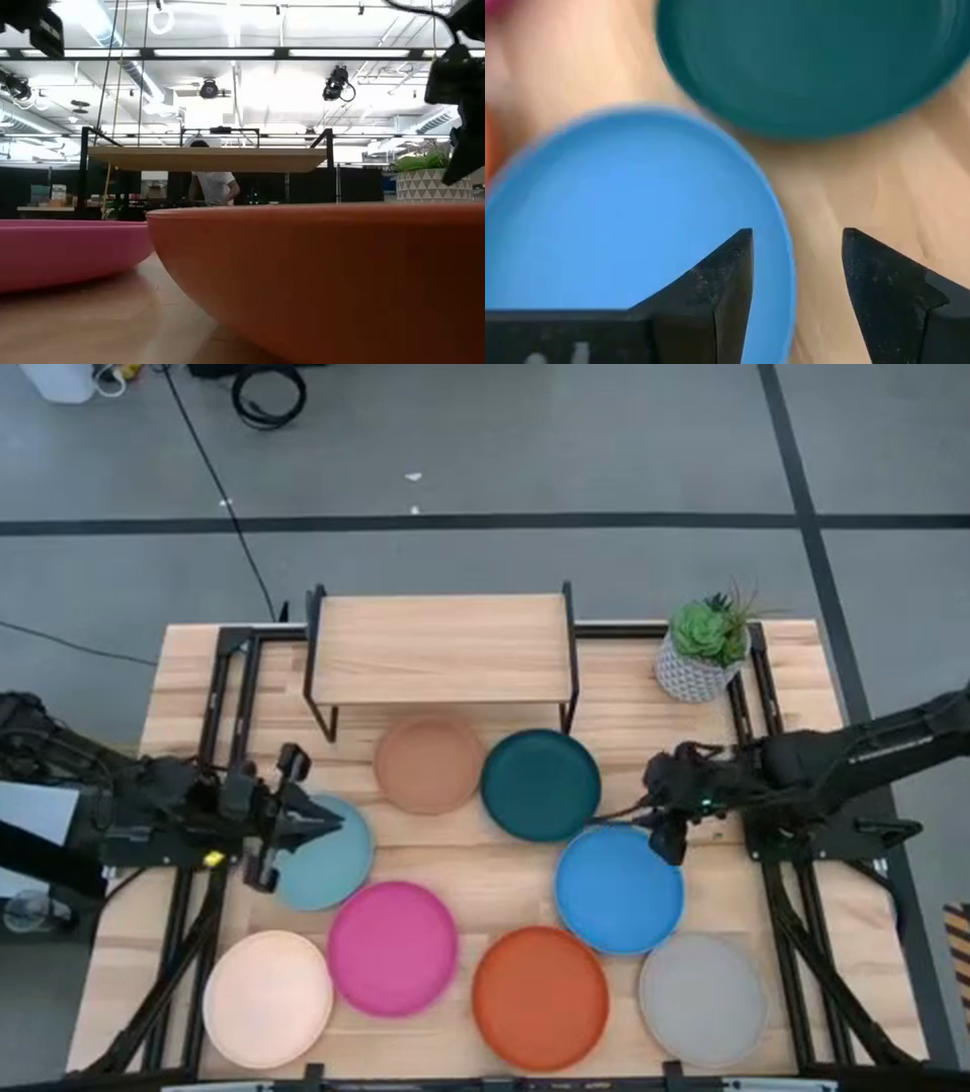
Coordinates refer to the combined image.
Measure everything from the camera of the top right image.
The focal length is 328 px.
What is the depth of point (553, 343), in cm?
3.6
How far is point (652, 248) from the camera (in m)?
0.199
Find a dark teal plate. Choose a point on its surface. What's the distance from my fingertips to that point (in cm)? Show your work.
Where the fingertips would meet: at (804, 240), depth ≈ 10.9 cm
Dark teal plate: at (824, 61), depth ≈ 20.5 cm
Forward = object depth - fingertip depth = 20.5 - 10.9 = 9.6 cm
Right of the fingertips ≈ 2.2 cm
Down from the fingertips ≈ -9.6 cm
Straight-line distance = √(forward² + right² + down²) = √(9.6² + 2.2² + (-9.6)²) = 13.8 cm
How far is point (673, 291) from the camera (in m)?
0.065
